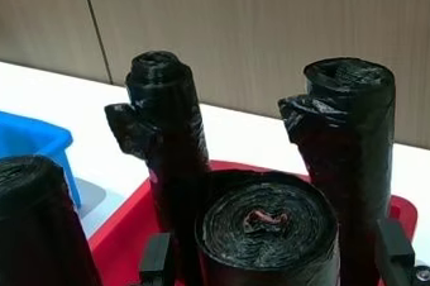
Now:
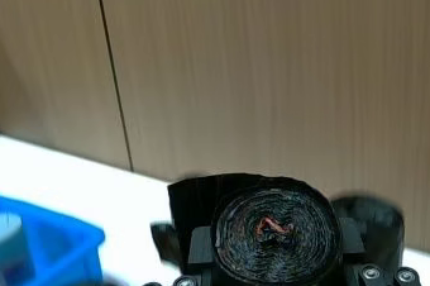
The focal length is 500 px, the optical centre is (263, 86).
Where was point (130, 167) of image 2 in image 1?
[110, 81]
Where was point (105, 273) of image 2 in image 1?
[80, 181]
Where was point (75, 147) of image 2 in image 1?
[50, 61]
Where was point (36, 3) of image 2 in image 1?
out of view
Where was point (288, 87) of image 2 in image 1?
out of view
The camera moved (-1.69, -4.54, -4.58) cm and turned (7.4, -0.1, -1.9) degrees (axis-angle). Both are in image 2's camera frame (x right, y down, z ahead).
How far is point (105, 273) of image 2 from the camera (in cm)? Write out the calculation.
Match in image 1: (80, 181)
Lens distortion: small
Corrected for the turn = (80, 181) rotated by (-7.4, 0.1, 1.9) degrees = (71, 243)
Shift in x = 71 - 105 = -34 px
Pixels from centre = 71 - 263 = -192 px
Depth = (focal length * move right - pixels from centre * move ahead) / shift = (500 * (-1.69) - (-192) * (-4.58)) / (-34) = (-845 - 879.36) / (-34) = -1724.36 / (-34) = 50.7 cm
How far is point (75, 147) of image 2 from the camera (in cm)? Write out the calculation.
Match in image 1: (50, 61)
Lens distortion: small
Corrected for the turn = (50, 61) rotated by (-7.4, 0.1, 1.9) degrees = (51, 119)
Shift in y = 119 - 147 = -28 px
Pixels from centre = 119 - 86 = 33 px
Depth = (focal length * move down - pixels from centre * move ahead) / shift = (500 * (-4.54) - 33 * (-4.58)) / (-28) = (-2270 - (-151.14)) / (-28) = -2118.86 / (-28) = 75.7 cm
